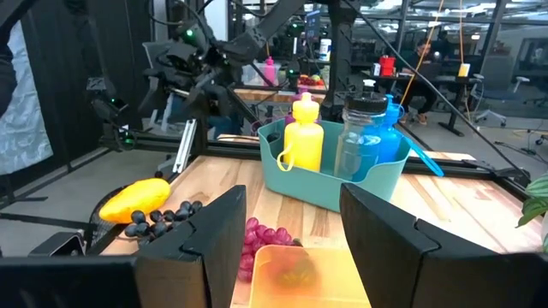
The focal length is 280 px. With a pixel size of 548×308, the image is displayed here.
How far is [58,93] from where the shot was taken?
229.6cm

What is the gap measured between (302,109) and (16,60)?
2.430 meters

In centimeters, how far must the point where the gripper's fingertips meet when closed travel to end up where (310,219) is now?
38.6

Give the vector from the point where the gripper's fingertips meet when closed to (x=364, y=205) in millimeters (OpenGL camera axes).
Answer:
(17, 2, 25)

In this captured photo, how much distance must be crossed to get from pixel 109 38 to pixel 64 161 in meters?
1.319

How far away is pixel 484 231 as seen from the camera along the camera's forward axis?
466 millimetres

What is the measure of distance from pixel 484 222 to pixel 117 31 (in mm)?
3452

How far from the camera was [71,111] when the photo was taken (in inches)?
95.76

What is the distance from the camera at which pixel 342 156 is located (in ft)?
1.630

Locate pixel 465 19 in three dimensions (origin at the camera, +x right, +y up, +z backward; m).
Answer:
(2.736, 1.876, -3.907)

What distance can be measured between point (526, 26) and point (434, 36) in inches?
50.28

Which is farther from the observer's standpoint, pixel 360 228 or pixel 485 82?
pixel 485 82

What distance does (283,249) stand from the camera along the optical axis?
1.007 feet

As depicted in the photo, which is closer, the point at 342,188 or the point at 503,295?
the point at 503,295

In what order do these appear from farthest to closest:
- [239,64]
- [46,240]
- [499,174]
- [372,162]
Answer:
[499,174] > [239,64] > [372,162] > [46,240]

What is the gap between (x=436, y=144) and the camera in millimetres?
3369

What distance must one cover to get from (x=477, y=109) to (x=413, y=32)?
1.578 m

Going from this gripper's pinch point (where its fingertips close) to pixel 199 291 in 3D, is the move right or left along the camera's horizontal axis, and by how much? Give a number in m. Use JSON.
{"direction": "left", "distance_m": 0.025}

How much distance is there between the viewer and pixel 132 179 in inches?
91.81

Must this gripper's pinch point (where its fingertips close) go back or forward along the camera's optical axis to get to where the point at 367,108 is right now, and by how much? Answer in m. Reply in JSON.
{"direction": "forward", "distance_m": 0.341}

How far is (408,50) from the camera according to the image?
4154mm

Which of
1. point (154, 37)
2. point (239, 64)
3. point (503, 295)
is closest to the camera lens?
point (503, 295)

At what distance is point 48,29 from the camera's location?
2164 millimetres

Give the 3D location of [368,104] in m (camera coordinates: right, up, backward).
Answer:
(0.155, 0.075, -0.448)

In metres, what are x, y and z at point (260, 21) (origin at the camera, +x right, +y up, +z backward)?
(-0.024, 0.265, -0.566)

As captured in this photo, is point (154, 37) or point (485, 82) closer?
point (154, 37)

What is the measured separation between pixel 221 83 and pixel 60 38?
2.479 meters
